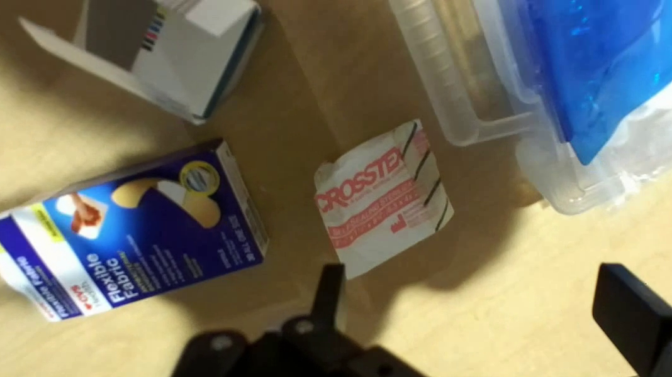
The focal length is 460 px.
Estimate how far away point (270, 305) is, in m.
0.317
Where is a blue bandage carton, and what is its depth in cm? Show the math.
Position in the image: (151, 233)
Edge pixels: (5, 279), (248, 198)
Size in the image = sqrt((248 - 5)^2 + (279 - 198)^2) = 256 px
Actual size: about 13.6 cm
Distance = focal length * actual size / size in the image = 460 * 13.6 / 256 = 24.4 cm
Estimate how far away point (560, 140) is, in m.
0.236
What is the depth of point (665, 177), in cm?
32.1
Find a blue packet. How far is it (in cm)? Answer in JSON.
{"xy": [611, 68], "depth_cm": 24.0}
